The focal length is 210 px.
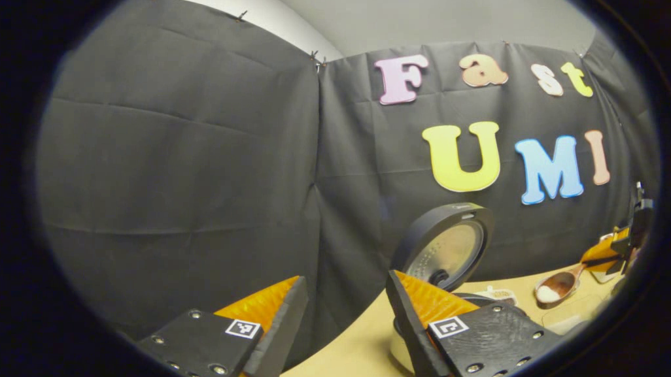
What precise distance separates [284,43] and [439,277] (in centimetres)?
141.9

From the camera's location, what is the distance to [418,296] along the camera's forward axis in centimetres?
11.1

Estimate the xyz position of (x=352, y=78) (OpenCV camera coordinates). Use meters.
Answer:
(0.090, -0.722, 1.047)

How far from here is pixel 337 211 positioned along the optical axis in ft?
3.211

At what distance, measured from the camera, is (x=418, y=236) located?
0.966 feet

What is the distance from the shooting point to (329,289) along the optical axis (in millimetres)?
990

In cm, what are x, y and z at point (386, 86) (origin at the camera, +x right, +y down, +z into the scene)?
(26.4, -60.1, 94.4)

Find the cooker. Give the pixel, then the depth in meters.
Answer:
[444, 255], 0.345 meters

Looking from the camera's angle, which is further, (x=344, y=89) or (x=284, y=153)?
(x=344, y=89)

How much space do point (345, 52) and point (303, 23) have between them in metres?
1.081

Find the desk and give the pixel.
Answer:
(352, 353)

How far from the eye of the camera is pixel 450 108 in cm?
78.1

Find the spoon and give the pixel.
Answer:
(556, 286)

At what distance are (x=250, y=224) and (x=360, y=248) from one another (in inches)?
19.44

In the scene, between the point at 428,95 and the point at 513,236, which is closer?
the point at 513,236

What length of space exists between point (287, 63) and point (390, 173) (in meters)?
0.897

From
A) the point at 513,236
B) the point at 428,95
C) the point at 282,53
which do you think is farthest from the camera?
the point at 282,53

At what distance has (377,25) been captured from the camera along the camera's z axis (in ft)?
6.152

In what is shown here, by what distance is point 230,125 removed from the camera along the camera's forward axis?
68.3 centimetres

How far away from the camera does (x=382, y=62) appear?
3.193 ft
